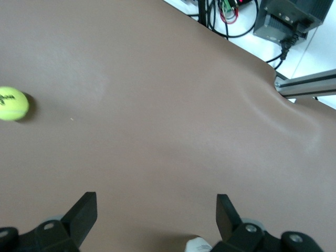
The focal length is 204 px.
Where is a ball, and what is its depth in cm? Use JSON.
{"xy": [11, 103], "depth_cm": 40.7}
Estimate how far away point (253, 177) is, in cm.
55.9
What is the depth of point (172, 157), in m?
0.522
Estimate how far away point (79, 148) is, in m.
0.486
